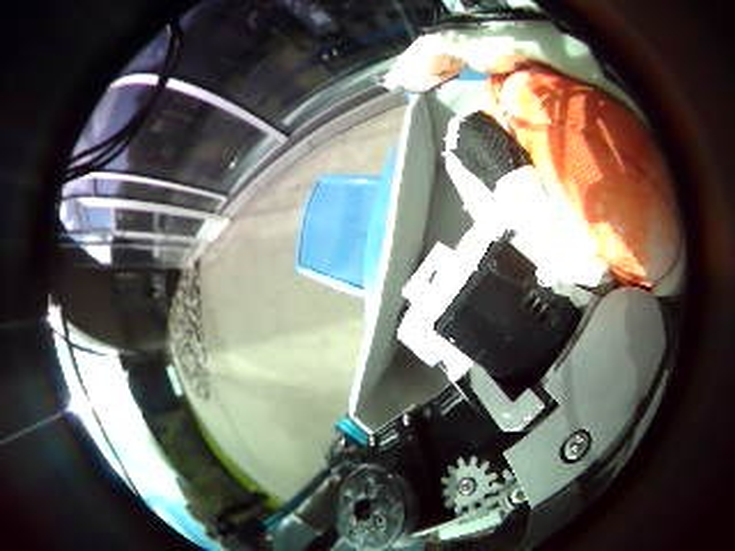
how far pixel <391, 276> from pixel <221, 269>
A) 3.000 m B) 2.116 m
A
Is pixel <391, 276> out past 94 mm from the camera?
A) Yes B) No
A
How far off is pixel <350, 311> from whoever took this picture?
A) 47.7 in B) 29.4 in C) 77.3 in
A
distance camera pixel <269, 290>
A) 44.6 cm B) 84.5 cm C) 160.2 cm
C
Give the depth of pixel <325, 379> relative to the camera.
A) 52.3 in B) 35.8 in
A
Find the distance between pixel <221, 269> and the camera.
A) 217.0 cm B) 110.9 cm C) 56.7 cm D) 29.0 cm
A
